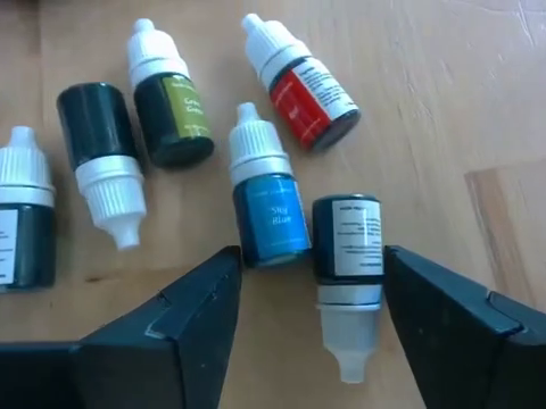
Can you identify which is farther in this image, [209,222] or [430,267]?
[209,222]

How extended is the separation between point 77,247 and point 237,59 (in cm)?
7.7

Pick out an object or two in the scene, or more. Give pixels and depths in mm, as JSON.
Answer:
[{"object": "blue bottle", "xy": [267, 210], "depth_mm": 96}, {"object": "dark bottle", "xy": [349, 256], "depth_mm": 93}]

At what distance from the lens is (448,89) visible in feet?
0.389

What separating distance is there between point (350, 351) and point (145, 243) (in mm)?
66

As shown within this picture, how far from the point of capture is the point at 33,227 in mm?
101

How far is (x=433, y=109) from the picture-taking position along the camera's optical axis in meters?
0.117

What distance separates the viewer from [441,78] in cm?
11.9

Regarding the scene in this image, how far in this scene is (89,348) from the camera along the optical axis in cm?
3.6

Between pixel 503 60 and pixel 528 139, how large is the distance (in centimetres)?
2.8

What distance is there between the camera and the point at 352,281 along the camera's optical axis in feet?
0.300

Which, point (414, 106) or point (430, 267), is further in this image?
point (414, 106)

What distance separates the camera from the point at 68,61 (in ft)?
0.411

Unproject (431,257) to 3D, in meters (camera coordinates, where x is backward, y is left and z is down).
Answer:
(-0.108, -0.047, 0.016)

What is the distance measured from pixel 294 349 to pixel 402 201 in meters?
0.054

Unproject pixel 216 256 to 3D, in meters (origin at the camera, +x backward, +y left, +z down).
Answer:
(-0.097, 0.015, 0.013)

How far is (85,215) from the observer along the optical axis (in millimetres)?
115

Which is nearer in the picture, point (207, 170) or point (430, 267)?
point (430, 267)
